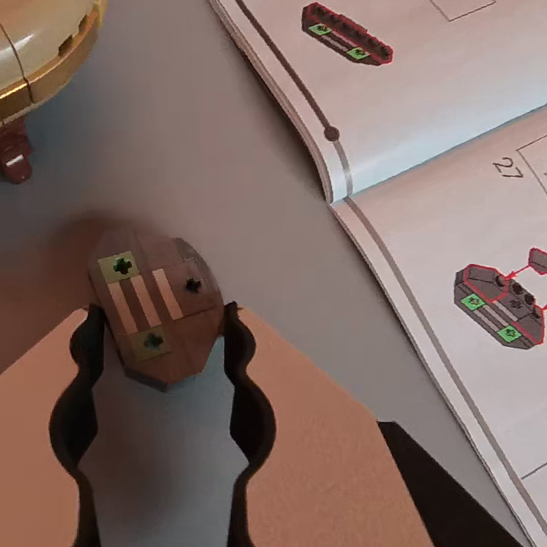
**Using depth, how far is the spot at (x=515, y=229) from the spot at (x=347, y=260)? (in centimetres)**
They're about 5.6 cm apart.

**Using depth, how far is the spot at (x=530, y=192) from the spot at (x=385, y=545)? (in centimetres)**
They're about 16.0 cm apart.

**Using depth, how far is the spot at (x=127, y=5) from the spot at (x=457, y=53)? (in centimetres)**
They're about 11.0 cm apart.

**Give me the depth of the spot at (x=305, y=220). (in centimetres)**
I'd say 18.5 cm.

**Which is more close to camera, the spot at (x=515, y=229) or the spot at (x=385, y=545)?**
The spot at (x=385, y=545).

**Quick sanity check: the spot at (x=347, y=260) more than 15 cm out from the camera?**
Yes

